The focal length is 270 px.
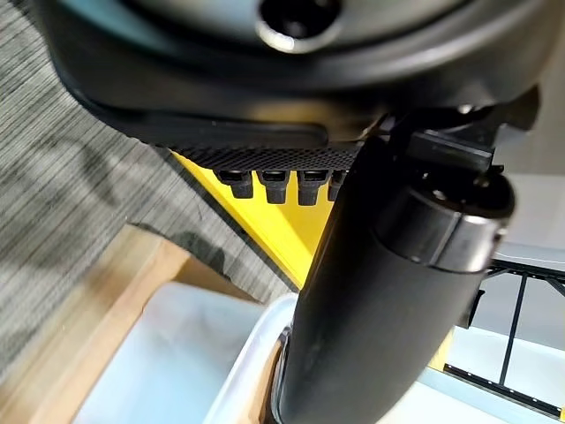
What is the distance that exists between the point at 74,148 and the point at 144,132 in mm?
631

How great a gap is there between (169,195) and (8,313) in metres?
0.37

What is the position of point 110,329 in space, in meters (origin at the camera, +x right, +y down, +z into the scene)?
(-0.340, 0.198, 0.493)

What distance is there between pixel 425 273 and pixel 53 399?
653mm

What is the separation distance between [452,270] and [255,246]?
89.4 cm

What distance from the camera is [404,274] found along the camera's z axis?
0.07 metres

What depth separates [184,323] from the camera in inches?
18.10

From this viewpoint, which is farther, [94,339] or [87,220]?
[87,220]

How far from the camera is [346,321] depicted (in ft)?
0.26

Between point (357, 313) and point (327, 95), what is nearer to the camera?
point (327, 95)

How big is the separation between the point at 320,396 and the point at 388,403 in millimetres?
24

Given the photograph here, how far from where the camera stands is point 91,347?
47.7cm

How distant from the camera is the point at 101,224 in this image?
1.914ft

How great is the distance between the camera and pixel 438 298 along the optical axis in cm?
6.7

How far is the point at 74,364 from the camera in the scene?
1.525ft

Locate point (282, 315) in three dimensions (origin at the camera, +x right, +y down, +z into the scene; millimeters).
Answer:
(-17, 129, 371)

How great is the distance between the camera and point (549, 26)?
36 mm

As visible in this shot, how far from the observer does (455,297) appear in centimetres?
6.7

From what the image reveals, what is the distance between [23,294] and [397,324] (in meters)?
0.70

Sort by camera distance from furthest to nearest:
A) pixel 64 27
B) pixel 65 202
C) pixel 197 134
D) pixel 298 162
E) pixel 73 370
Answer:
pixel 65 202
pixel 73 370
pixel 298 162
pixel 197 134
pixel 64 27

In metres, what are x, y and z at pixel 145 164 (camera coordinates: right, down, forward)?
(-0.355, -0.136, 0.635)

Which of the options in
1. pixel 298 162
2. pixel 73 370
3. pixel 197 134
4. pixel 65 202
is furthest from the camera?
pixel 65 202

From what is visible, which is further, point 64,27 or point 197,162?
point 197,162
